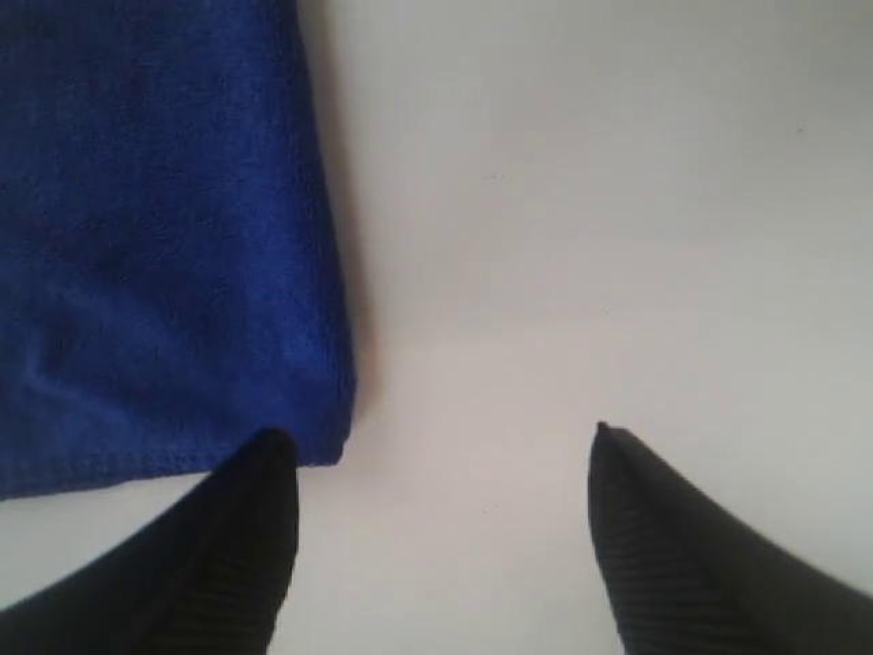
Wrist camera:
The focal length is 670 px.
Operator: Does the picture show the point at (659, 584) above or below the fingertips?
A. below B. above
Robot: A.
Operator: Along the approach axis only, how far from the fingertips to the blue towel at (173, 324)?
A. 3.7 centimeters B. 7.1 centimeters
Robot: B.
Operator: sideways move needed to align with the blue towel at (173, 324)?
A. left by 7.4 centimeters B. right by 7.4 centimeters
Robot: A.
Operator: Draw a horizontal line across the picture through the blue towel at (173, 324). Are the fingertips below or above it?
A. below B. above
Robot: A.
